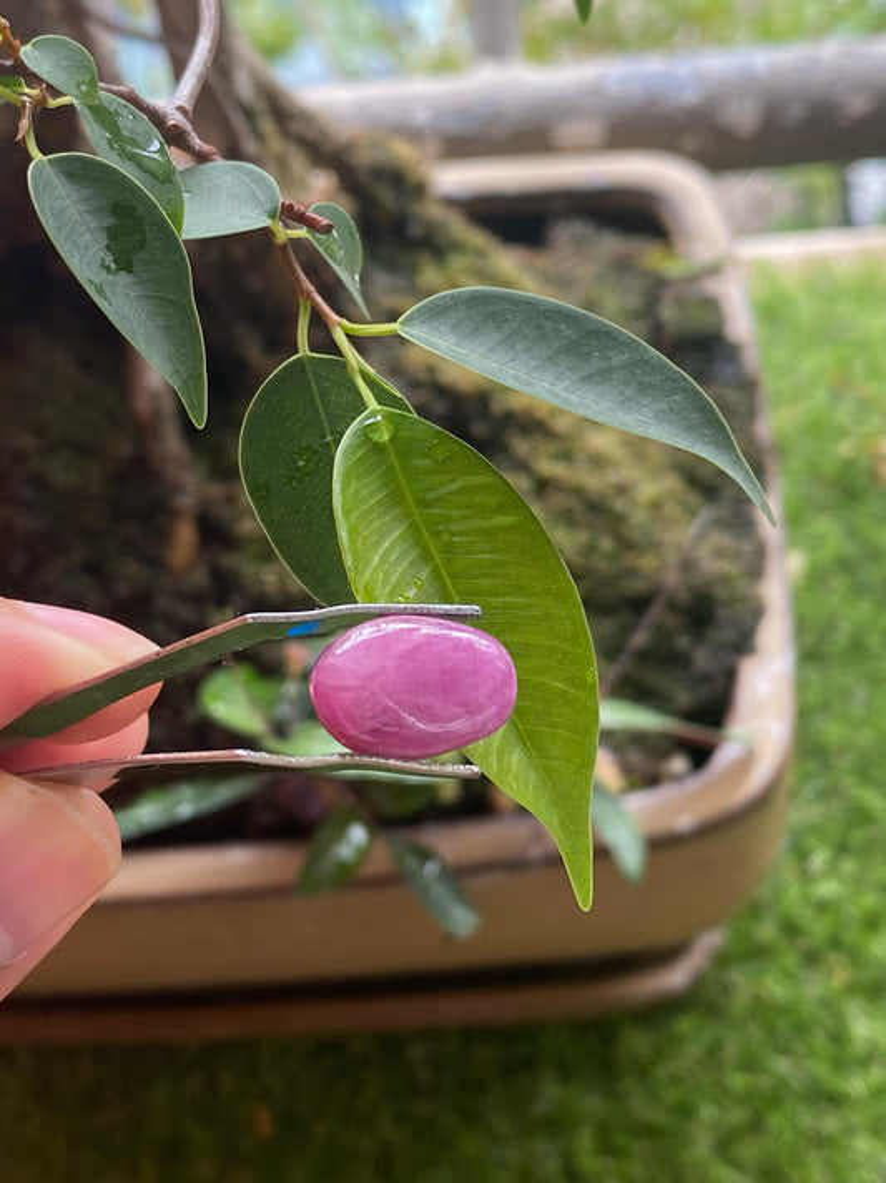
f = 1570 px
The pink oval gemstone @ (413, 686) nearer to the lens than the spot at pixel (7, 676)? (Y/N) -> Y.
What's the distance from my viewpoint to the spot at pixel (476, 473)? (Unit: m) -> 0.146
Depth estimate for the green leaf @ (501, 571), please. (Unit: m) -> 0.146
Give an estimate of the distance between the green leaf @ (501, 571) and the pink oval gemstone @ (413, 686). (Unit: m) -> 0.018
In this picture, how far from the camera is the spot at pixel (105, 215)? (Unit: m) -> 0.145
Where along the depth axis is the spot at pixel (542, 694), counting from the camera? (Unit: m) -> 0.146
